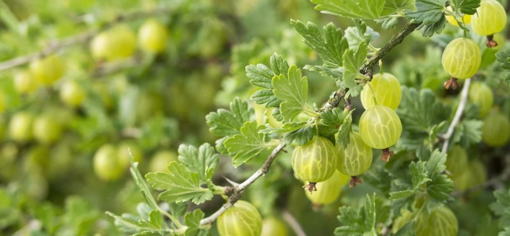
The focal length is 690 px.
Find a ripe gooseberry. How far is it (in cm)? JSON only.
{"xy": [315, 161], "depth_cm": 26.8}
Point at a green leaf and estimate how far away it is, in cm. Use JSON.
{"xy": [179, 185], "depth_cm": 28.6}
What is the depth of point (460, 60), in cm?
27.6
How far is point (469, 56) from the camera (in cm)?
27.6
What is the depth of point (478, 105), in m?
0.342
